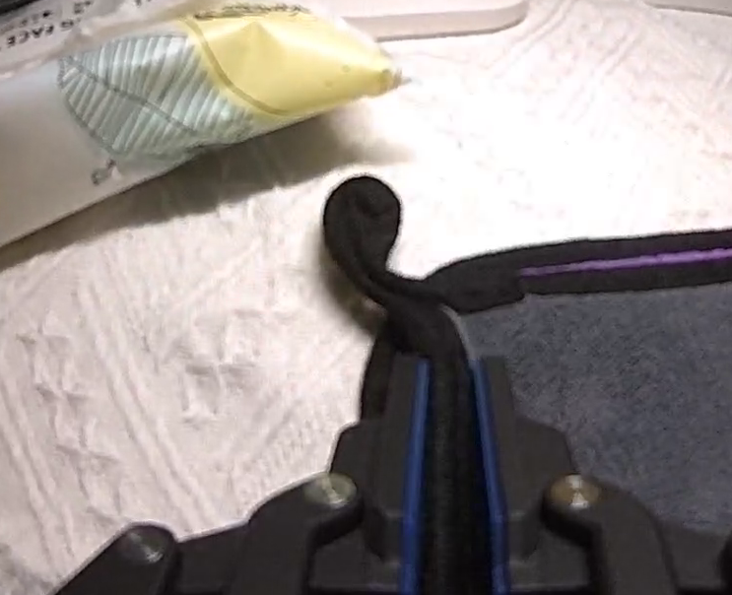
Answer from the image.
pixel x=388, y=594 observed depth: 2.7 in
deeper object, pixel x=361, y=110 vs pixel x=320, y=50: Pixel x=361, y=110
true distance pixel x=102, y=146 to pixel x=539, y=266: 4.3 in
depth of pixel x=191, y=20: 5.3 in
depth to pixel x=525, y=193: 6.5 in
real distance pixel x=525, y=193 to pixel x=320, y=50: 2.7 in
